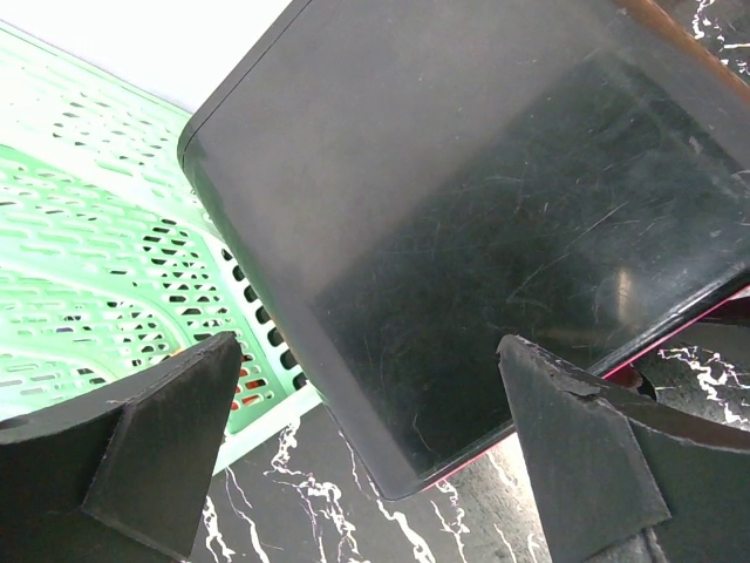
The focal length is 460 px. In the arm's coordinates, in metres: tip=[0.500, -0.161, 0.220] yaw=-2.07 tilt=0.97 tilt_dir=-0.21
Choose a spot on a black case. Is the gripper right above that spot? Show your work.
Black case: at (469, 212)
Spot straight below the gripper: (395, 340)
Error right in the picture ≈ 0.027 m
Error up in the picture ≈ 0.046 m
Picture right, in the arm's axes = (cos(yaw), sin(yaw)) = (cos(-2.07), sin(-2.07)) = (-0.479, -0.878)
Picture up, in the arm's axes = (-sin(yaw), cos(yaw)) = (0.878, -0.479)
Move = error right × picture right + error up × picture up = 0.027 × (-0.479, -0.878) + 0.046 × (0.878, -0.479) = (0.027, -0.046) m
New position = tip + move = (0.500, -0.161) + (0.027, -0.046) = (0.527, -0.207) m
Distance to move = √(0.027² + (-0.046)²) = 0.053 m
Lined up (within 0.02 m)? 0.053 ≥ 0.02, so no
